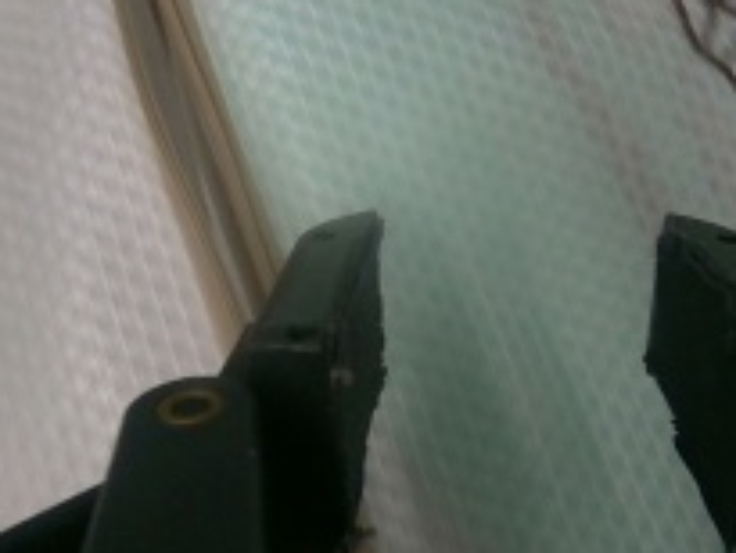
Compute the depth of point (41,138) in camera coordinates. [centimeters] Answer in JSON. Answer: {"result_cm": 14.4}
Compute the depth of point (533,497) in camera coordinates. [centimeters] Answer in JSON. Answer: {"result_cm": 13.0}
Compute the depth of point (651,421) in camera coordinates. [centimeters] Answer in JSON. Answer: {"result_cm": 13.1}
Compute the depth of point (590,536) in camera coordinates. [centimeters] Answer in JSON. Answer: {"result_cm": 12.8}
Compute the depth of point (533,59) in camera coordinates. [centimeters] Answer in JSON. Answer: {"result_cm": 14.3}
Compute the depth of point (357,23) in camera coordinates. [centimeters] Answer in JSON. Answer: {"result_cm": 14.4}
